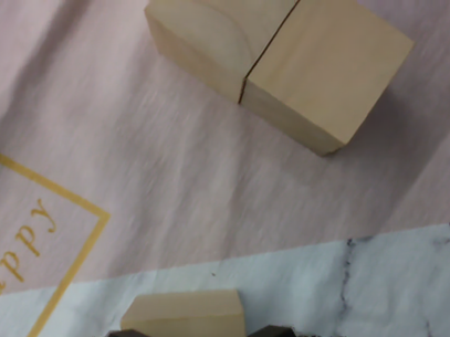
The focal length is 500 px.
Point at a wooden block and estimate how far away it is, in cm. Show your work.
Position in the image: (321, 76)
Edges: (275, 37), (374, 102)
Span in pixels = sqrt((374 - 275)^2 + (102 - 37)^2) = 118 px
Real span: about 5.7 cm
Depth = focal length * real span / span in pixels = 500 * 5.7 / 118 = 24.2 cm
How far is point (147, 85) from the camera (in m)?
0.30
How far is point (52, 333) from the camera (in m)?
0.30
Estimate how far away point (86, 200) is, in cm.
29.9
